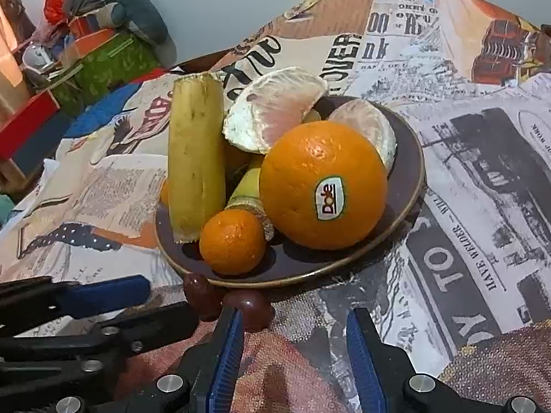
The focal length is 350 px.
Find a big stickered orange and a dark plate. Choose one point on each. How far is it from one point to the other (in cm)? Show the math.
Big stickered orange: pixel (322, 178), depth ≈ 14.7 cm
Dark plate: pixel (288, 264), depth ≈ 18.7 cm
Gap across the image ≈ 4.3 cm
Depth gap = 18.7 − 14.7 = 4.0 cm
Distance = √(gap across the image² + depth gap²) = √(4.3² + 4.0²) = 5.9 cm
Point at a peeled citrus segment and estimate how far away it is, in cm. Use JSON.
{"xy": [365, 118], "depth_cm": 22.6}
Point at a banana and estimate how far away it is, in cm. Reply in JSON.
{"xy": [195, 173], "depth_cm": 19.4}
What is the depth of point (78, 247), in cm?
25.5
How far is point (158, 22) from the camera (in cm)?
134.0
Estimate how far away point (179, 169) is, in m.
0.194
